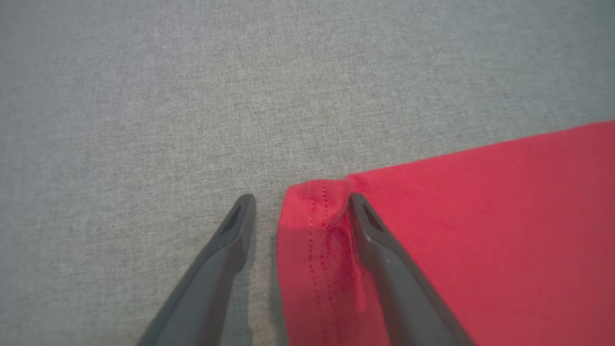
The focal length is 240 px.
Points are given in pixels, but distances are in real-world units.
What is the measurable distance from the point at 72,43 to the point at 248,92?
12.9 centimetres

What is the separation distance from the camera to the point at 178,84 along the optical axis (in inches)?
5.10

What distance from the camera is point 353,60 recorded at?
134 millimetres

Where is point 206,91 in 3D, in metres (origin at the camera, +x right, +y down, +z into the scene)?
(-0.054, -0.042, 0.128)

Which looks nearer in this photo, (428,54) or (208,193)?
(208,193)

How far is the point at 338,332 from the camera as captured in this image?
8.8 centimetres

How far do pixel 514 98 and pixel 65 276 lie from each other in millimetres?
236

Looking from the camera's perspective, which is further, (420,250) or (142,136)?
(142,136)

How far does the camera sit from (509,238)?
0.325ft

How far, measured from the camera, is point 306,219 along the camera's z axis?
96mm

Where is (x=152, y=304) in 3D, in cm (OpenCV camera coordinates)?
(-6.3, 5.5, 9.4)

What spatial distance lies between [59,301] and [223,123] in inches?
4.09

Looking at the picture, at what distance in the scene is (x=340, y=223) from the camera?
0.098m

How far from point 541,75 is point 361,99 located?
0.110 metres

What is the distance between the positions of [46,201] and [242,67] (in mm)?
117

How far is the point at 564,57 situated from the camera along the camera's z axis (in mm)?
138

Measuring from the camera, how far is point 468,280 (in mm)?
93

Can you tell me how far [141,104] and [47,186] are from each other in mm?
60

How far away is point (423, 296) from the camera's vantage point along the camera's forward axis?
60 millimetres

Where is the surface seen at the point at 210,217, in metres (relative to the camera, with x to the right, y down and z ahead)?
(-0.042, 0.022, 0.105)

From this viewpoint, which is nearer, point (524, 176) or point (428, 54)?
point (524, 176)
